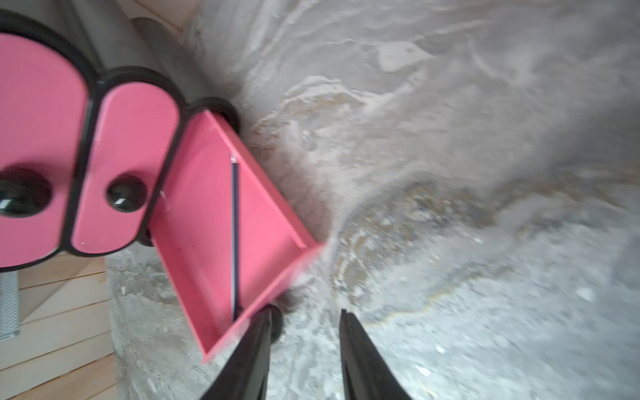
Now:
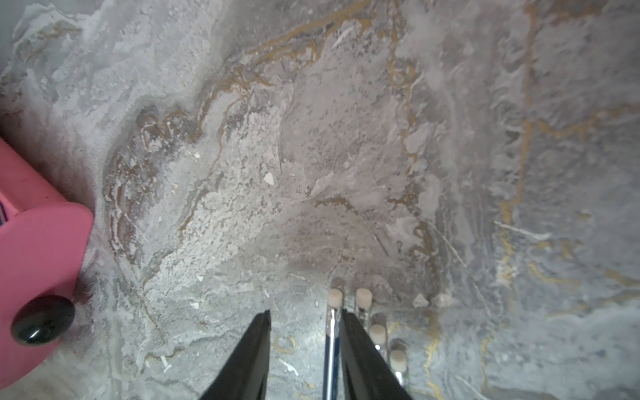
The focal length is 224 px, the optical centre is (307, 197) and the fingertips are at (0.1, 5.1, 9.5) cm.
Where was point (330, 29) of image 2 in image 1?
out of view
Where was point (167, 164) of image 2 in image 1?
[432, 236]
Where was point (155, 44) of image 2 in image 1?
[454, 133]
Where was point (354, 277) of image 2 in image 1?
out of view
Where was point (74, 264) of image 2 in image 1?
[287, 282]
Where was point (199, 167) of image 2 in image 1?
[477, 251]
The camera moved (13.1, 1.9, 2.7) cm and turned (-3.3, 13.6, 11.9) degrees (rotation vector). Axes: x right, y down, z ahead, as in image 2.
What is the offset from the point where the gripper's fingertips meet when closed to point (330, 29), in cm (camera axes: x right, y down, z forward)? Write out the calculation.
Same point in image 1: out of view, so can't triangulate
Depth ≈ 9.4 cm
Right of the camera ≈ 1.0 cm
Down from the camera ≈ -6.6 cm
From the fingertips = (right, down, depth) - fingertips = (1.0, -6.6, 9.4) - (0.1, 5.1, 9.5) = (0.9, -11.7, -0.1) cm
Would the fingertips close on that exact spot? no
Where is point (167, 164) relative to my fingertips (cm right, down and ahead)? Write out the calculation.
Same point in image 1: (432, 236)
Lens distortion: small
Corrected for the turn = (432, 236) rotated by (3.3, -13.6, -11.9) degrees = (373, 201)
Shift in x = 373 - 167 = 206 px
Pixels from centre = 373 - 307 = 66 px
Depth = (focal length × move right - pixels from centre × move ahead) / shift = (224 × 13.1 - 66 × 2.7) / 206 = (2934.4 - 178.2) / 206 = 2756.2 / 206 = 13.4 cm
Right of the camera ≈ -8.4 cm
Down from the camera ≈ -1.8 cm
From the fingertips = (right, down, depth) - fingertips = (-8.4, -1.8, 13.4) - (0.1, 5.1, 9.5) = (-8.5, -6.9, 3.9) cm
Would the fingertips close on that exact spot? no
